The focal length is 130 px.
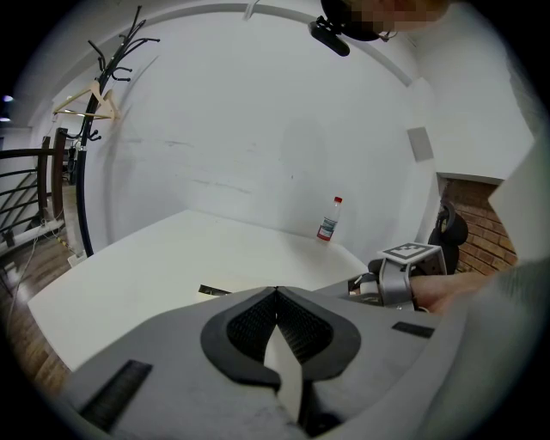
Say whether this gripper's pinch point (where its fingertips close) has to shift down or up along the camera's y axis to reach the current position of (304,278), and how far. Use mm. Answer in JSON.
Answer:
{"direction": "down", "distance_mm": 104}

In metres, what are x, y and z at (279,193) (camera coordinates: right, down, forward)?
(0.018, -0.117, 0.580)

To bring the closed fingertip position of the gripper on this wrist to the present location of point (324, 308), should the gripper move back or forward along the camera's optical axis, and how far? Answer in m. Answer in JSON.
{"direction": "back", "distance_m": 0.045}

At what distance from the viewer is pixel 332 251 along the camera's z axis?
556 millimetres

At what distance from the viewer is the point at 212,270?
261 mm

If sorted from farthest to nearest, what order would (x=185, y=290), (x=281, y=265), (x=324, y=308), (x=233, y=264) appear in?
(x=281, y=265) > (x=233, y=264) > (x=185, y=290) > (x=324, y=308)

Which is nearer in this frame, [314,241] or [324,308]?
[324,308]

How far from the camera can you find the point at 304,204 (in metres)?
0.60

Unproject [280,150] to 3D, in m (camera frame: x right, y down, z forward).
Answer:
(0.021, -0.304, 0.533)

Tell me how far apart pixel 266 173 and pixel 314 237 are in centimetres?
39.7

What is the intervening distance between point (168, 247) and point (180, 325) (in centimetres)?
31.5

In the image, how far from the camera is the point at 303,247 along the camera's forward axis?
509 millimetres

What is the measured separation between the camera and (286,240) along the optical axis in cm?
53.6

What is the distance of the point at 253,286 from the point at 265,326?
186mm

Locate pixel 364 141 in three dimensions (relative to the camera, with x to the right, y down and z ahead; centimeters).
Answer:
(47.8, -42.0, 55.4)

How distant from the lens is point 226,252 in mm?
340

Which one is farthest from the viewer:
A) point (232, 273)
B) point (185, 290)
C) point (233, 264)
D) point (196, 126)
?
point (196, 126)

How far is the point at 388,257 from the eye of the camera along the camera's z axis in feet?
0.40

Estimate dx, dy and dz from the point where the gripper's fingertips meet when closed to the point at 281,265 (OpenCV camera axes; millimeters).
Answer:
(8, 77, 248)

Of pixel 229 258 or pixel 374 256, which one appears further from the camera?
pixel 374 256

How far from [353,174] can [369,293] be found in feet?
2.13

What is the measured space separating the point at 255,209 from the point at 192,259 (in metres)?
0.36

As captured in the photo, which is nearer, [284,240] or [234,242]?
[234,242]

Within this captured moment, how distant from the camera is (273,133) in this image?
0.51 meters

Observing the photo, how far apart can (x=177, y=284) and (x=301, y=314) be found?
0.24 metres

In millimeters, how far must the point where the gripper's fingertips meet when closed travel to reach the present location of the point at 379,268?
121

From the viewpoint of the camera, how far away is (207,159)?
0.51 metres
